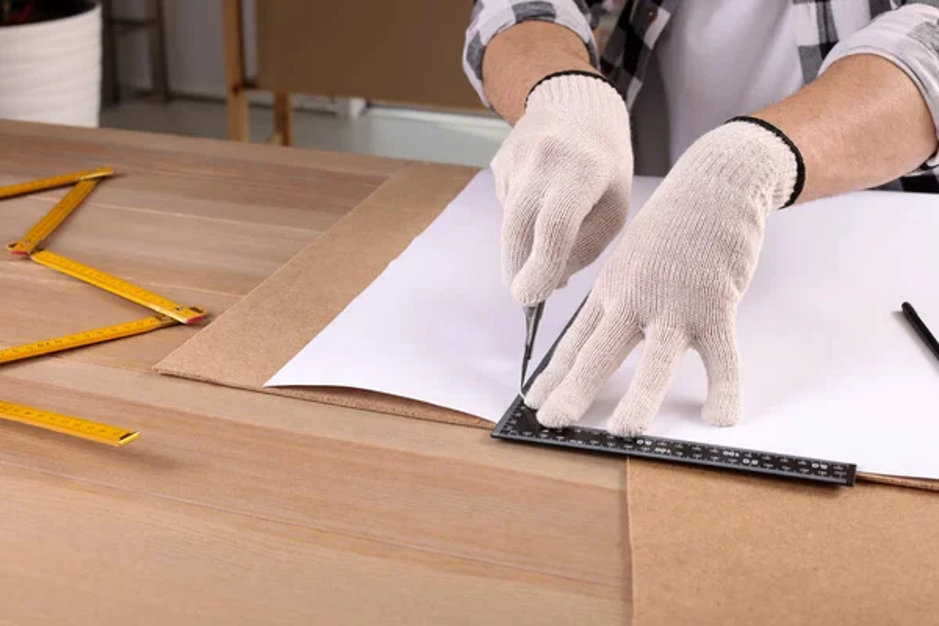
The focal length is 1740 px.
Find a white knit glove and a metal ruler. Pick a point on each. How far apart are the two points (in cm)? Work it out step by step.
White knit glove: at (676, 284), depth ~ 103.6 cm
Metal ruler: at (669, 449), depth ~ 100.2 cm
Offset in the image plane ~ 9.7 cm
Depth offset = 103.6 - 100.2 = 3.4 cm
Distance = sqrt(offset in the image plane**2 + depth offset**2) = sqrt(9.7**2 + 3.4**2) = 10.3 cm
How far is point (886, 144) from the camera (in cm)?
120.5
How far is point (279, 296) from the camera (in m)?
1.189
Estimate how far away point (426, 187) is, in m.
1.413
